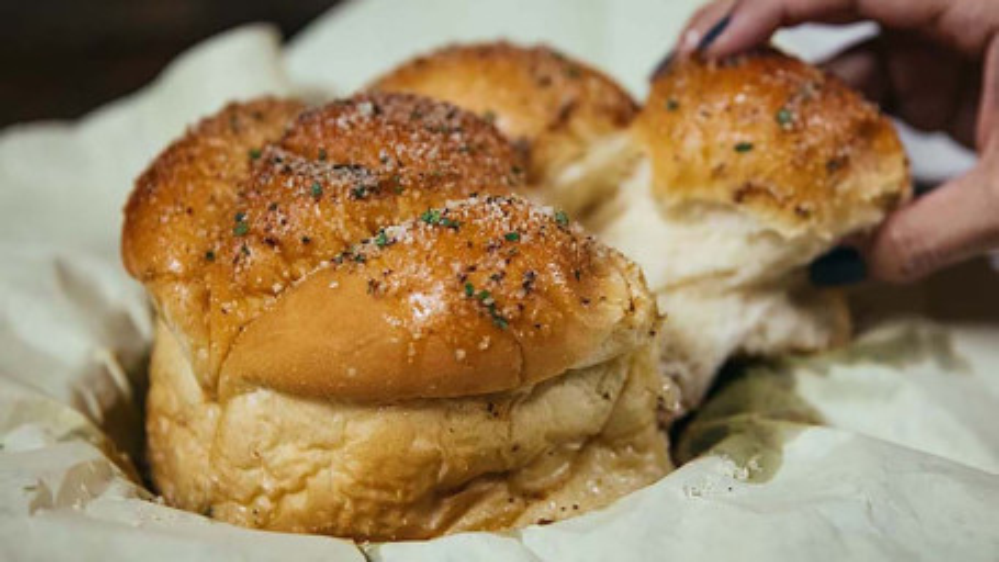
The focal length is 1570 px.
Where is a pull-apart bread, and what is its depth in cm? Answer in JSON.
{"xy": [383, 330], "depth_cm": 37.0}
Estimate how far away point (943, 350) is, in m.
0.511
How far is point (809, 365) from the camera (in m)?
0.490
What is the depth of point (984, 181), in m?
0.468
